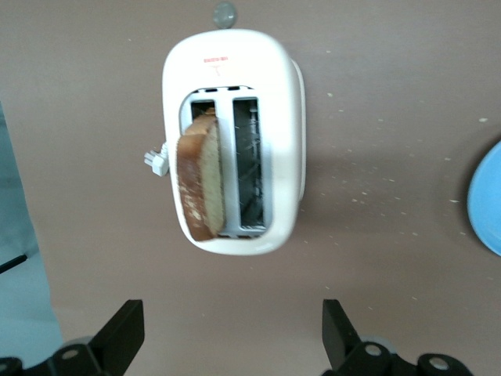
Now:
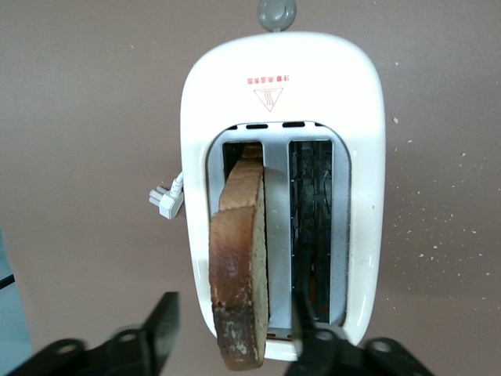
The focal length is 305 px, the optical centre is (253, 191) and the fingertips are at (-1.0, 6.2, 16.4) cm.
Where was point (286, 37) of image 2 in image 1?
[228, 32]
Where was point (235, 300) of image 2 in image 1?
[190, 182]
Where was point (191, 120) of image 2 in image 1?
[169, 86]
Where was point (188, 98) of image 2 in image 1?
[167, 72]
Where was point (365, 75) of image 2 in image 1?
[275, 55]
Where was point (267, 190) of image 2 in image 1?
[220, 134]
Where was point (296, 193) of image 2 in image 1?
[240, 137]
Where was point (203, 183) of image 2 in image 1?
[178, 129]
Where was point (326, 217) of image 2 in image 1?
[259, 154]
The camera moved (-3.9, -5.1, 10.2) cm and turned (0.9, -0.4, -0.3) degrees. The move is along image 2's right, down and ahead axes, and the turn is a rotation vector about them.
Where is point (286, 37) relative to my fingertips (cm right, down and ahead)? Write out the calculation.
Match in image 1: (228, 32)
Lens distortion: small
With the camera's turn undone = (228, 32) rotated by (-0.9, 0.4, 0.3) degrees = (231, 38)
Disparity in x = 231 − 286 = -55 px
Pixels from centre = 231 − 253 = -22 px
Depth = (focal length × move right − pixels from centre × move ahead) / disparity = (305 × (-3.9) − (-22) × 10.2) / (-55) = (-1189.5 − (-224.4)) / (-55) = -965.1 / (-55) = 17.5 cm
Right of the camera = (x − centre x) × depth / focal length = (286 − 253) × 17.5 / 305 = 1.9 cm
Down from the camera = (y − centre y) × depth / focal length = (37 − 191) × 17.5 / 305 = -8.8 cm
Offset = (right, down, depth) − fingertips = (1.9, -8.8, 17.5) − (-1.0, 6.2, 16.4) = (2.9, -15.0, 1.1) cm
Would closing now pinch that exact spot? no
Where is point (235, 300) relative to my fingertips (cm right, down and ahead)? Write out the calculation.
Match in image 1: (190, 182)
Lens distortion: small
With the camera's turn undone = (190, 182) rotated by (-0.9, 0.4, 0.3) degrees = (192, 186)
Disparity in y = 186 − 300 = -114 px
Pixels from centre = 186 − 191 = -5 px
Depth = (focal length × move down − pixels from centre × move ahead) / disparity = (305 × (-5.1) − (-5) × 10.2) / (-114) = (-1555.5 − (-51)) / (-114) = -1504.5 / (-114) = 13.2 cm
Right of the camera = (x − centre x) × depth / focal length = (235 − 253) × 13.2 / 305 = -0.8 cm
Down from the camera = (y − centre y) × depth / focal length = (300 − 191) × 13.2 / 305 = 4.7 cm
Offset = (right, down, depth) − fingertips = (-0.8, 4.7, 13.2) − (-1.0, 6.2, 16.4) = (0.2, -1.5, -3.2) cm
Would closing now pinch that exact spot? maybe
